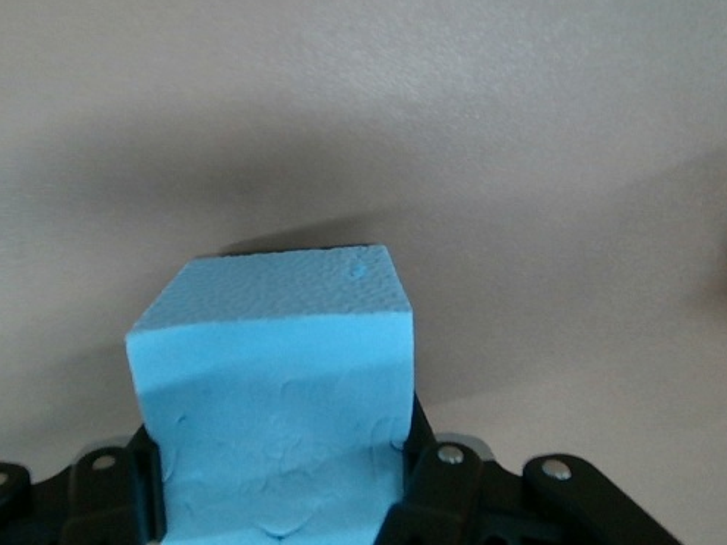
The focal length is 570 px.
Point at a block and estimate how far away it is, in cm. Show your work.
Pixel: (272, 362)
Edge pixels: (140, 403), (412, 394)
Size in pixels = √((412 − 140)² + (403 − 394)²) = 272 px
Actual size ≈ 5.7 cm
Distance = focal length × actual size ÷ size in pixels = 570 × 5.7 ÷ 272 = 11.9 cm
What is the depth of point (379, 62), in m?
0.17
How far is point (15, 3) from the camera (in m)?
0.17
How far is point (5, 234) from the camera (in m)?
0.18
